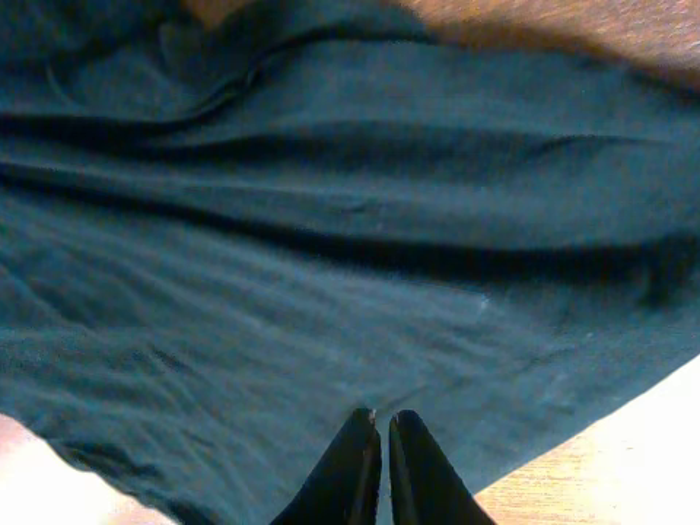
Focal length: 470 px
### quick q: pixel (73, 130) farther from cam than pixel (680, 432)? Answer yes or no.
yes

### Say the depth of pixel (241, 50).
Pixel (241, 50) has a depth from the camera of 6.6 inches.

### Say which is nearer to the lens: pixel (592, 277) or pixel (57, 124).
Between pixel (57, 124) and pixel (592, 277), the nearer to the camera turns out to be pixel (592, 277).

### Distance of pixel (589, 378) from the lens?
Pixel (589, 378) has a depth from the camera of 6.9 inches.

